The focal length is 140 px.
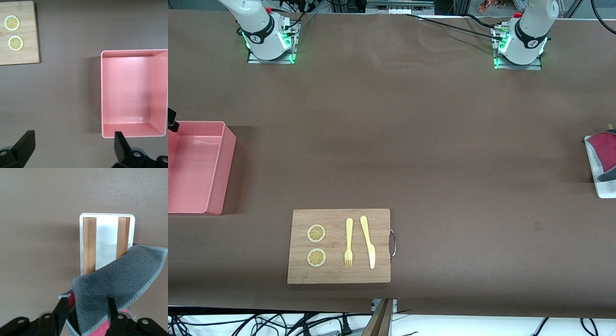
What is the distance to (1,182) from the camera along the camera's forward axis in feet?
0.910

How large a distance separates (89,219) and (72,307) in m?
0.122

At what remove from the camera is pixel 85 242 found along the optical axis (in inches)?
5.86

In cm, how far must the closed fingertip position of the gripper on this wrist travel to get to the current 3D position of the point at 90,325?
2.8

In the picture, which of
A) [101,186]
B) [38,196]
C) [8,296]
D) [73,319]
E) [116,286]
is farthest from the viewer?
[8,296]

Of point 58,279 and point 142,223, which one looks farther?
point 58,279

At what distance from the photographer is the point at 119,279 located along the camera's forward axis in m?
0.153

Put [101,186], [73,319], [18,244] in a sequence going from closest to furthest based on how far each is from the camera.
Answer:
[73,319]
[101,186]
[18,244]

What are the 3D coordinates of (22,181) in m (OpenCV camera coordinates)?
(-0.117, -0.134, 0.270)

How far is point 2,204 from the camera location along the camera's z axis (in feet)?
0.953

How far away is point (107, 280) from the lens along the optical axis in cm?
15.3

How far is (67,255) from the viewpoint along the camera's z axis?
30.2 cm

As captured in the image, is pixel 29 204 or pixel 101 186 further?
pixel 29 204

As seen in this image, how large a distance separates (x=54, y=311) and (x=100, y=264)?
17.7 cm

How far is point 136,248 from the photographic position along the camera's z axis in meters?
0.187

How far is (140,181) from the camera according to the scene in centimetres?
23.4

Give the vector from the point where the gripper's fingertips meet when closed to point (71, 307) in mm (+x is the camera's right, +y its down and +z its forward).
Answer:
(-21, 12, 23)

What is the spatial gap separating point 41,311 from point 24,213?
248 mm

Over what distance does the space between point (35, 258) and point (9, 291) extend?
0.415 ft

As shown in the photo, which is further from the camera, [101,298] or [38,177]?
[38,177]

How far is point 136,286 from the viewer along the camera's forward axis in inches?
6.01

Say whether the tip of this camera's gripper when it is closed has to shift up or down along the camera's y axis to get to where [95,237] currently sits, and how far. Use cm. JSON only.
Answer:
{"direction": "up", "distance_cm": 8.0}

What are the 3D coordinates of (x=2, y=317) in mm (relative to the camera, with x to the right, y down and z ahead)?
(-226, 182, 392)

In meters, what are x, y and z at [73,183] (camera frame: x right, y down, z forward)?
(-0.020, -0.127, 0.255)

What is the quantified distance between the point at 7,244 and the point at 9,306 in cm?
17.3

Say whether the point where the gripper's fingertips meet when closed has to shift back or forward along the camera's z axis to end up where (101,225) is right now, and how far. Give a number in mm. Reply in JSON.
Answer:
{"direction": "forward", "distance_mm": 103}

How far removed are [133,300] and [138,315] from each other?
0.209m
